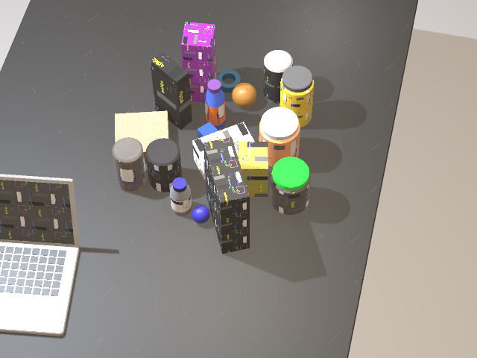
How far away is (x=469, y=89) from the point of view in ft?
13.20

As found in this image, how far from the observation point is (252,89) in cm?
288.0

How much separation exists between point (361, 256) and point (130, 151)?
0.54 meters

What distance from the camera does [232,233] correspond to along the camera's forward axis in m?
2.64

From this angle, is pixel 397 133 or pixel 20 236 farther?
pixel 397 133

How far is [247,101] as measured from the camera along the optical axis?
9.436ft

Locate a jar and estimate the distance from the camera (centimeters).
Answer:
[290,186], 265.9 centimeters

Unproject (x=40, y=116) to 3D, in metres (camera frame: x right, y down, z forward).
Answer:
(-0.457, -0.144, 2.905)

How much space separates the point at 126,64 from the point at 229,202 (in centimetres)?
60.9

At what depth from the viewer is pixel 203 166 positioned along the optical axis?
2765 millimetres

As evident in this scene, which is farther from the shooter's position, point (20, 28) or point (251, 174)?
point (20, 28)

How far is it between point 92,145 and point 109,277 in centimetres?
34.6

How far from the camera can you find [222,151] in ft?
8.52

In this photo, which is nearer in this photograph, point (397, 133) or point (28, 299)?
point (28, 299)

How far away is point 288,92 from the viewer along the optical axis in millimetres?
2777

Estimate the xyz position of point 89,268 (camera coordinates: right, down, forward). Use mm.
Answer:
(-317, 191, 2678)

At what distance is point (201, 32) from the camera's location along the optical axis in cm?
277.7

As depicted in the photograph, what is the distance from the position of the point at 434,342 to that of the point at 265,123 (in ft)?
3.59
